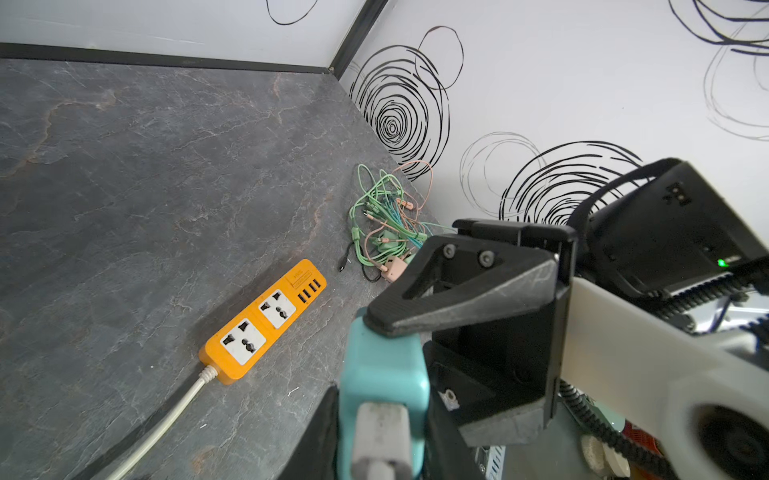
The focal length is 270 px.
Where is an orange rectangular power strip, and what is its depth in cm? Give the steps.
Pixel: (249, 334)
Edges: (249, 304), (279, 336)
Apparent size = sqrt((279 - 249)^2 + (336 - 304)^2) = 44 px
True size: about 4.8 cm
Distance = focal length * true size / apparent size = 270 * 4.8 / 44 = 29.5 cm
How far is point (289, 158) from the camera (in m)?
0.48
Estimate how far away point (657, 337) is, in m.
0.10
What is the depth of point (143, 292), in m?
0.27
